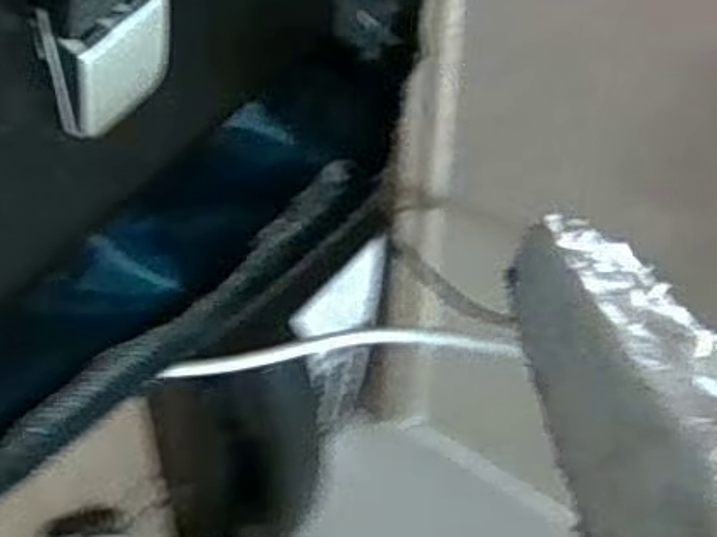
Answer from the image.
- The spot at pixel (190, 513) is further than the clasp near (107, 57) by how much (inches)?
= 18.6
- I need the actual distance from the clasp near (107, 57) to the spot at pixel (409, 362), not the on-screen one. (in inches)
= 22.2
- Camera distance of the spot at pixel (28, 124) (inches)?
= 9.3
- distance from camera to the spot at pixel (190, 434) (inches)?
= 25.1
